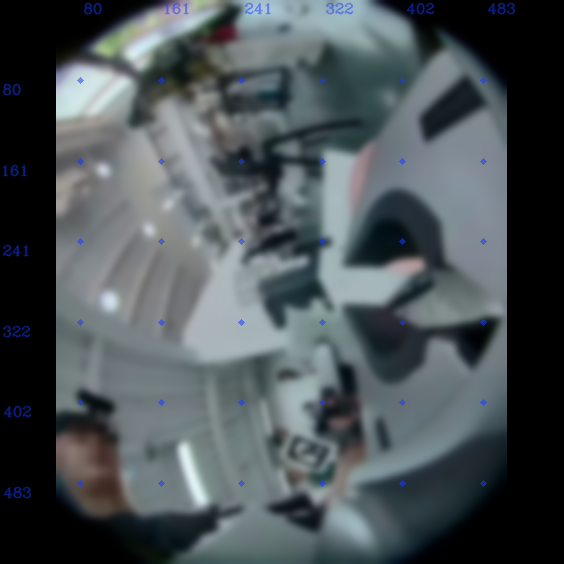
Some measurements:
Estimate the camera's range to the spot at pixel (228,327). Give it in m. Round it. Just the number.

2.7

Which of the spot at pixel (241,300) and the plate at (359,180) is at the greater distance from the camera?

spot at pixel (241,300)

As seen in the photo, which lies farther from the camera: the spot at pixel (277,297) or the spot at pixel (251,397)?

spot at pixel (251,397)

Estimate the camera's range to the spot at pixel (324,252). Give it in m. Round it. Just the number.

0.7

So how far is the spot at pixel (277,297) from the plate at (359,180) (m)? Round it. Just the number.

1.5

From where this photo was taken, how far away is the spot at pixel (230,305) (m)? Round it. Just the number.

3.0

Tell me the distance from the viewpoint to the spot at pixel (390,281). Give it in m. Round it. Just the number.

0.3

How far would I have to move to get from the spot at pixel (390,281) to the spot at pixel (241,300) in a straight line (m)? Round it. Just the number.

2.9

